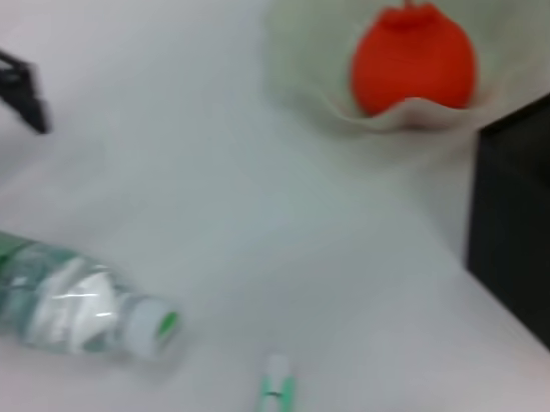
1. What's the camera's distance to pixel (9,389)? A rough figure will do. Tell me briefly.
The distance from the camera to pixel (9,389) is 366 mm.
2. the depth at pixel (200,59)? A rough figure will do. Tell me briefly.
From the lens, pixel (200,59) is about 559 mm away.
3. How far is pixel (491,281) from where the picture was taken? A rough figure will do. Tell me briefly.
Looking through the camera, pixel (491,281) is about 340 mm away.
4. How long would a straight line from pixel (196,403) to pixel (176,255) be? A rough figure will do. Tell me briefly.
In the real scene, pixel (196,403) and pixel (176,255) are separated by 108 mm, point to point.
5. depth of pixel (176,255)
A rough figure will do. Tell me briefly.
Relative to the camera, pixel (176,255) sits at a depth of 412 mm.
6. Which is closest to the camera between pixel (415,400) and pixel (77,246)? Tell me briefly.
Of pixel (415,400) and pixel (77,246), the camera is closer to pixel (415,400).
